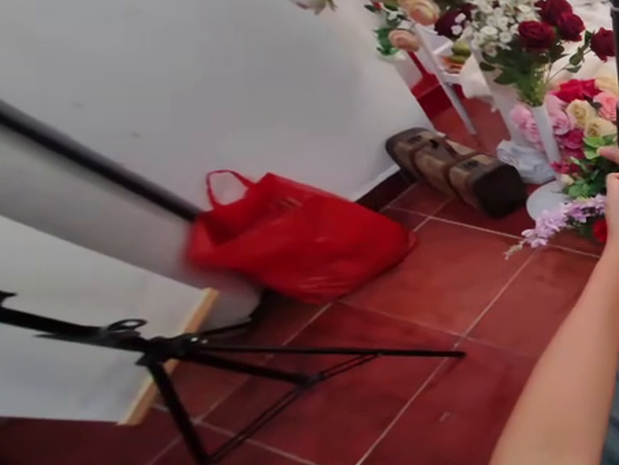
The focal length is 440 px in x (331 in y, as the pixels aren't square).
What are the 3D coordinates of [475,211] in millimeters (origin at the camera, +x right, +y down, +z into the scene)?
(455, -105, 1800)

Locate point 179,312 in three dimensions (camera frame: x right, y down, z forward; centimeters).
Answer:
(-23.3, 22.4, 139.0)

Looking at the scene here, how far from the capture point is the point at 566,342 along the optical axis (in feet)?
0.991

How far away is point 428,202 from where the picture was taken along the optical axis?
6.699ft

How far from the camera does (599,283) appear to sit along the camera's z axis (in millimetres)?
342

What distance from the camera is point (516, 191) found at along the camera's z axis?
5.196 feet

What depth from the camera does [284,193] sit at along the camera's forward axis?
1.620 m

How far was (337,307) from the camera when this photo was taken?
178.5 cm

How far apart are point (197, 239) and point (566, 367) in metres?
1.419

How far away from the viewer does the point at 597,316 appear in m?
0.315

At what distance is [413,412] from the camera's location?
1.352 meters

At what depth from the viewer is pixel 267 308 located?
187.7 cm

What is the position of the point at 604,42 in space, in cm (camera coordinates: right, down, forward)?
(45.8, -52.9, 81.2)
